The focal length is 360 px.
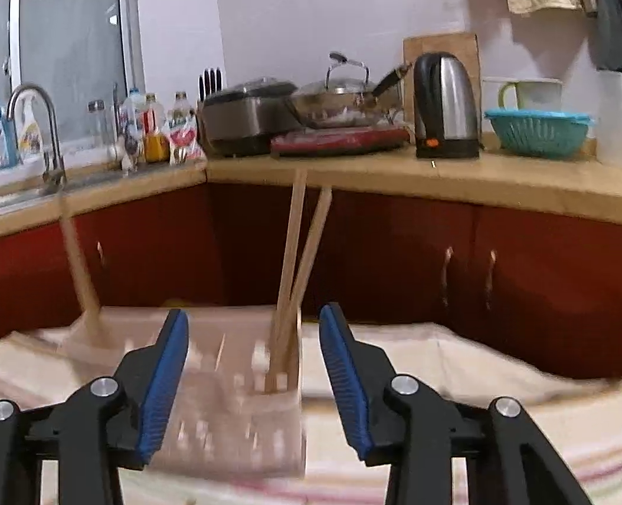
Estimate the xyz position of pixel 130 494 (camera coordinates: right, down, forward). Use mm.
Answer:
(-149, 225, 243)

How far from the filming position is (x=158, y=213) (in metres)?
0.876

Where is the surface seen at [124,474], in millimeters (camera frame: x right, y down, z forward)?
(-165, 217, 264)

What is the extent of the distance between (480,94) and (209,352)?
1007 millimetres

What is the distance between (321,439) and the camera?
32.1 centimetres

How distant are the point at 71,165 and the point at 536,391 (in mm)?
1474

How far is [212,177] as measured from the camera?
0.952m

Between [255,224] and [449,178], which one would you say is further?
[255,224]

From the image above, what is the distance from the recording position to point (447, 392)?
37.8cm

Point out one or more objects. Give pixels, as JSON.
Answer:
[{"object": "cloth", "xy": [602, 440]}]

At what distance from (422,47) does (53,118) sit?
1245 mm

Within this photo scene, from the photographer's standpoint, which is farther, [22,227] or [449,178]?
[22,227]

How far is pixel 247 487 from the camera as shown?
0.267 m

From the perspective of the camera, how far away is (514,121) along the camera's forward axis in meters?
0.682

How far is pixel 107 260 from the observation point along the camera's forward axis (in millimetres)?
780

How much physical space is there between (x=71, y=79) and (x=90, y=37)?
0.233 metres

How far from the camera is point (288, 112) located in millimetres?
1077

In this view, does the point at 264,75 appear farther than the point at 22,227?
Yes
